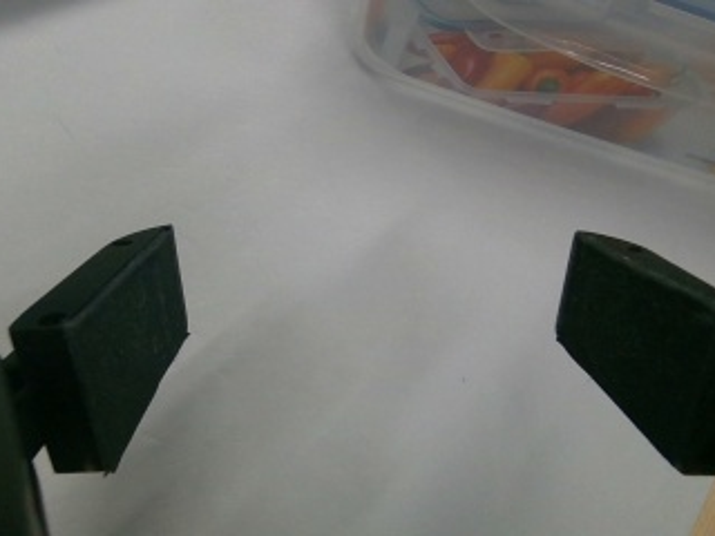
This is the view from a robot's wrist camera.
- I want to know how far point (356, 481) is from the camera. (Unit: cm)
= 11.9
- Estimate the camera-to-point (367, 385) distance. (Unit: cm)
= 13.1
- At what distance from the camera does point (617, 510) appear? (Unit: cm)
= 13.5
